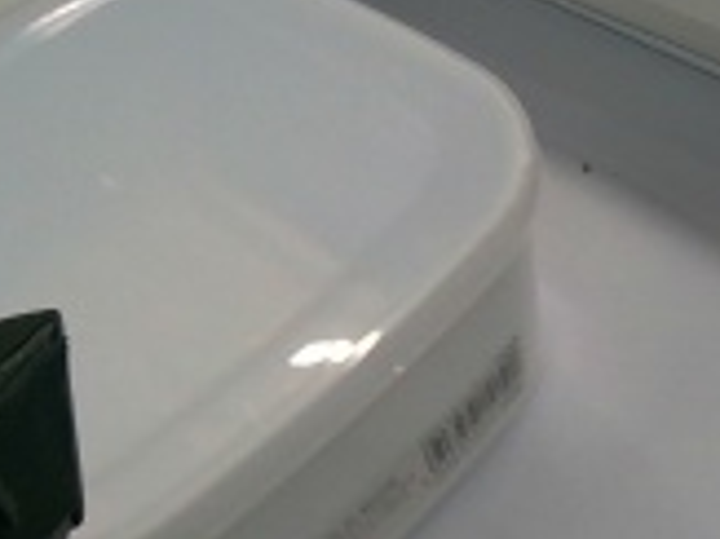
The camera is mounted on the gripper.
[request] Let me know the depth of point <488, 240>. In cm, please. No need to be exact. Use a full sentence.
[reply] Point <488, 240> is at a depth of 15 centimeters.
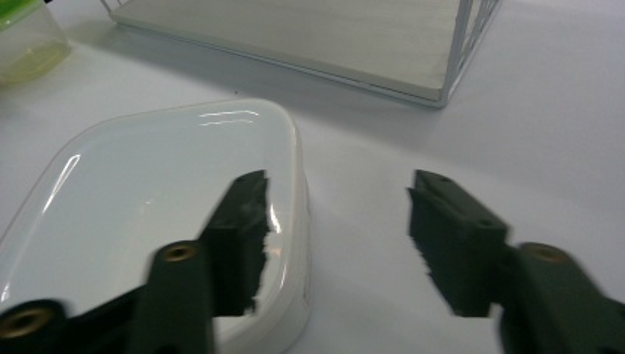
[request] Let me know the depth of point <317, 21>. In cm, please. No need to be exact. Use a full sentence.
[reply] Point <317, 21> is at a depth of 29 centimeters.
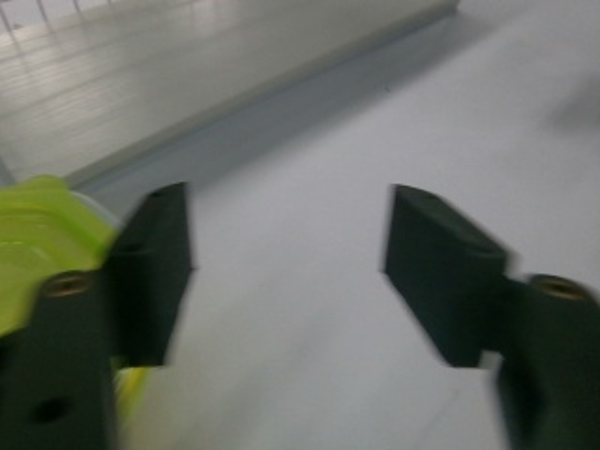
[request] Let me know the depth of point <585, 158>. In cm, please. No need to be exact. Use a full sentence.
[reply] Point <585, 158> is at a depth of 28 centimeters.
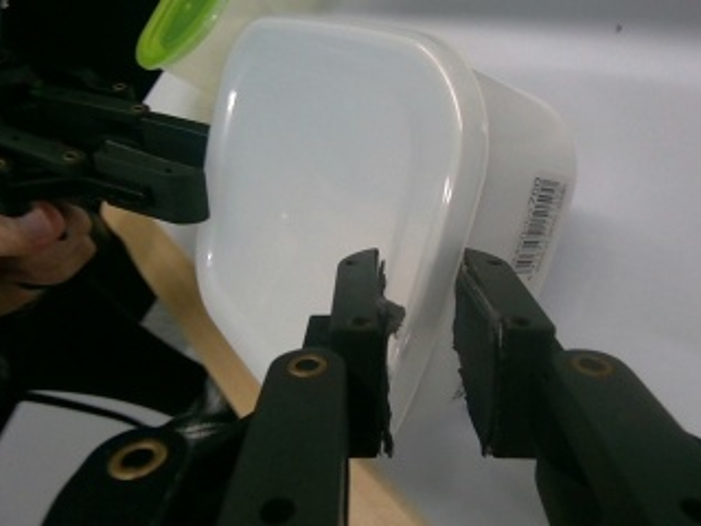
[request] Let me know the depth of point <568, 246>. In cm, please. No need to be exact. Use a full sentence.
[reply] Point <568, 246> is at a depth of 17 centimeters.
